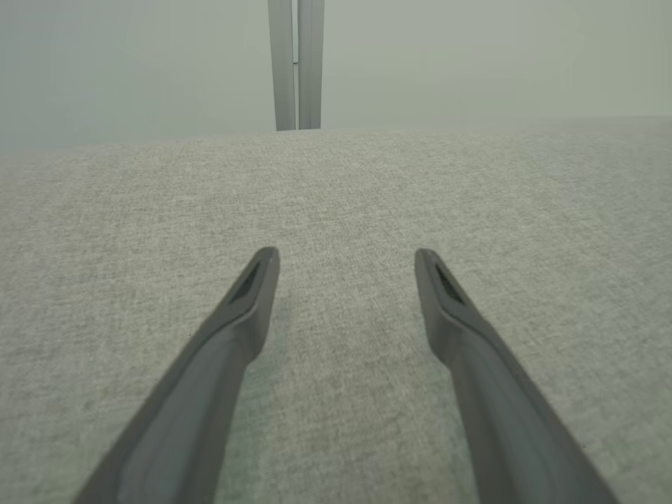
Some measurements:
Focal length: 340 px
The 3D distance between the spot at (508, 101) and the spot at (607, 455) comes to 28 inches.
The spot at (607, 455) is at a depth of 3 inches.
In this photo, of the spot at (507, 381) and the spot at (119, 324), the more distant one is the spot at (119, 324).
Seen from the camera, of the spot at (3, 278) and the spot at (508, 101) the further one is the spot at (508, 101).
Looking through the camera, the spot at (321, 300) is about 5 inches away.
The straight-line distance between the spot at (663, 378) and the spot at (3, 278) is 9 inches.
